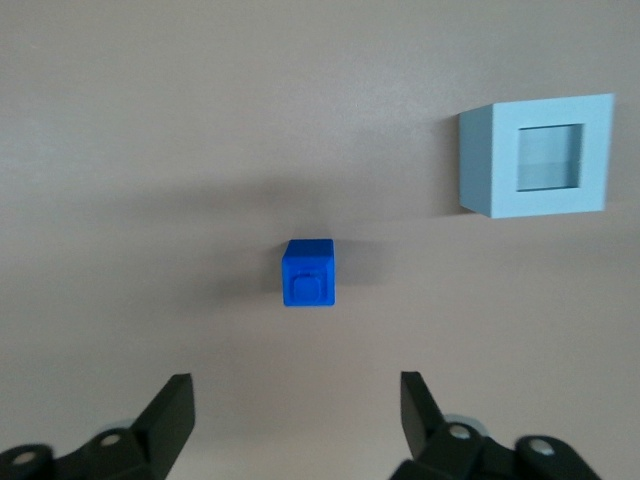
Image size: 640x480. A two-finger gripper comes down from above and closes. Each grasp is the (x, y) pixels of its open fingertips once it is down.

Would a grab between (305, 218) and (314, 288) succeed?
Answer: No

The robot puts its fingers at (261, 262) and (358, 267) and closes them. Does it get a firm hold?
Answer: Yes

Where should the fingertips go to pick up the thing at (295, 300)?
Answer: [[273, 275], [345, 274]]

